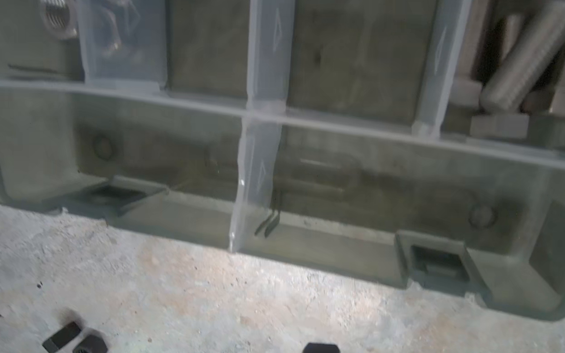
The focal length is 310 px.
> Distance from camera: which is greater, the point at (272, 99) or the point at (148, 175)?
the point at (148, 175)
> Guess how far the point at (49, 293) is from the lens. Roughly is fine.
around 27 cm
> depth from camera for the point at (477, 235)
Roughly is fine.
around 16 cm
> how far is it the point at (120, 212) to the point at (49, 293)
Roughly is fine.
around 16 cm
